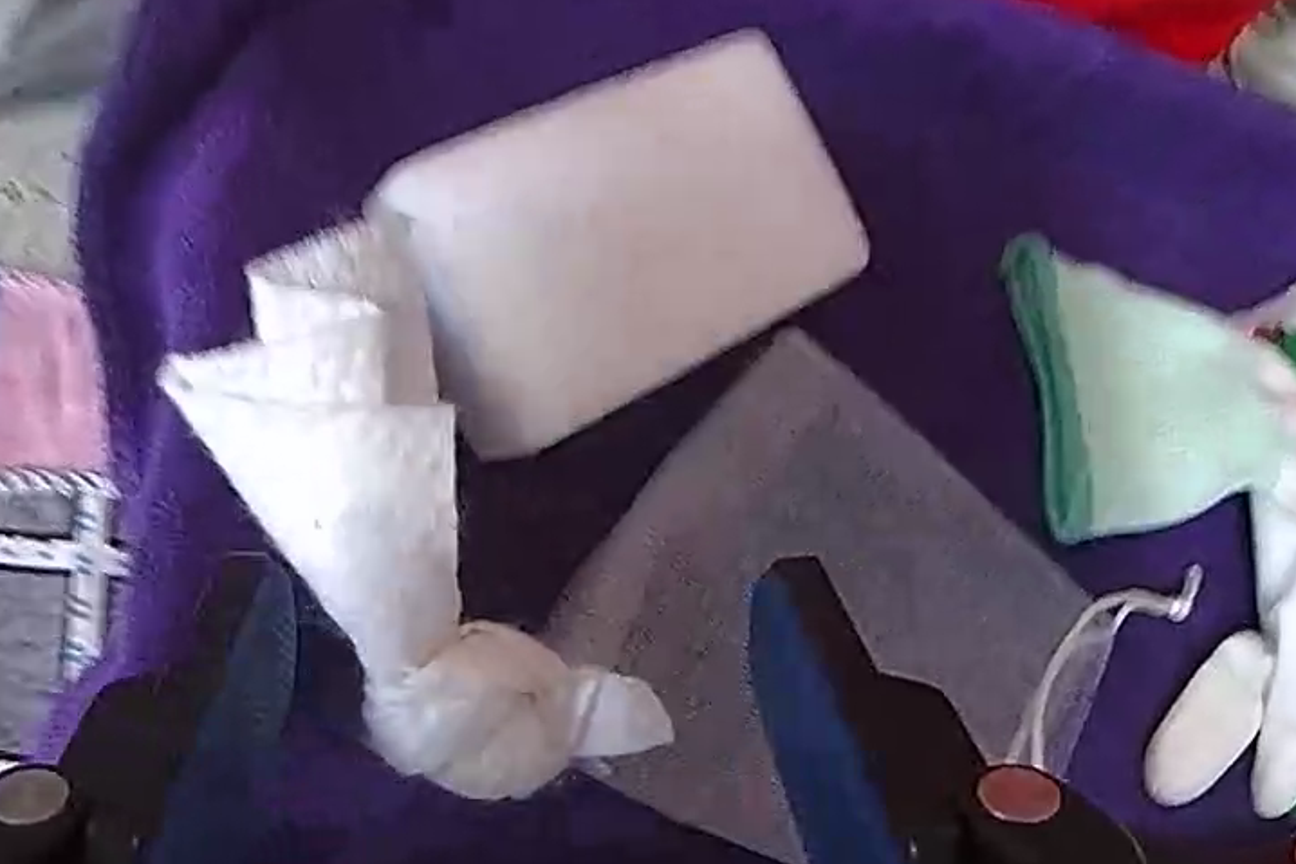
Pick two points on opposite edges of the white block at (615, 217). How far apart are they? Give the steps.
Actual span: about 5.0 cm
Edges: (565, 98), (681, 374)
Span in the image = sqrt((681 - 565)^2 + (374 - 98)^2) = 299 px
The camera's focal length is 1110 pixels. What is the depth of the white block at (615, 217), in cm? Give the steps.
Distance = focal length * actual span / span in the image = 1110 * 5.0 / 299 = 18.6 cm
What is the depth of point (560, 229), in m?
0.179
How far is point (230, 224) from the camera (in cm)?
17.2
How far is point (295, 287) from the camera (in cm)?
15.1
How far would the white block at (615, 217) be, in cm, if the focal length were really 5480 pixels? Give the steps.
Distance = focal length * actual span / span in the image = 5480 * 5.0 / 299 = 91.6 cm
